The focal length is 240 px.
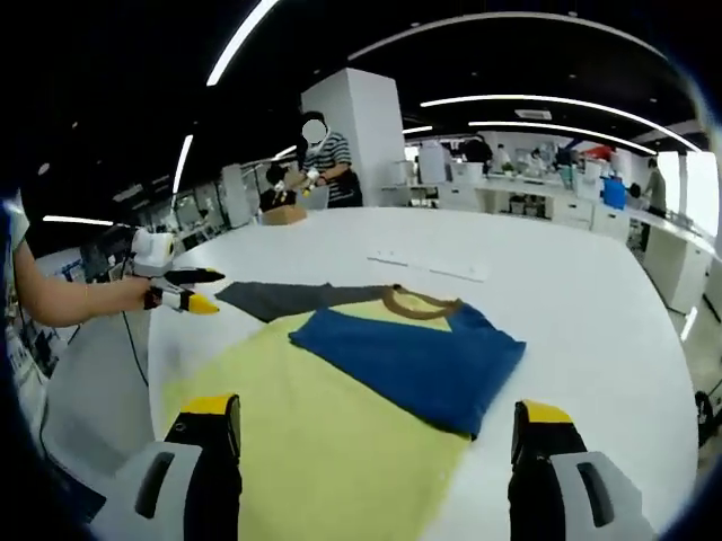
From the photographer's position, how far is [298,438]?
0.638 feet

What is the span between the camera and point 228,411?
8.0 centimetres

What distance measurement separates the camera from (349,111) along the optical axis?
7.374 ft

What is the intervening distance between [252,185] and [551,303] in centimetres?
616.9

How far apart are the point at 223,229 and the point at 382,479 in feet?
19.208

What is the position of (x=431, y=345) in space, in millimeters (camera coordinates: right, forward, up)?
(72, 286, -69)

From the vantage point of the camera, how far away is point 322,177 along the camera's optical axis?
4.897ft

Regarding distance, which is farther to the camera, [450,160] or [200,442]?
[450,160]

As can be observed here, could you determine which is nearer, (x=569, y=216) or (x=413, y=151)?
(x=569, y=216)

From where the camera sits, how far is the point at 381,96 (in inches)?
95.76

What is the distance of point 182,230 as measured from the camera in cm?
392.0

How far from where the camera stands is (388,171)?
2.797m

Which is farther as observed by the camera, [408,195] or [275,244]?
[408,195]

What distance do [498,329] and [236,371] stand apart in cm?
37.1

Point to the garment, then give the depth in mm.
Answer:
(339, 417), 216 mm

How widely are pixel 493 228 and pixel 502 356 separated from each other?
1.982ft

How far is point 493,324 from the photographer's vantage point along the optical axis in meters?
0.308

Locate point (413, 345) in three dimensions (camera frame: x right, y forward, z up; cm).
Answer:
(5.0, 29.0, -6.9)
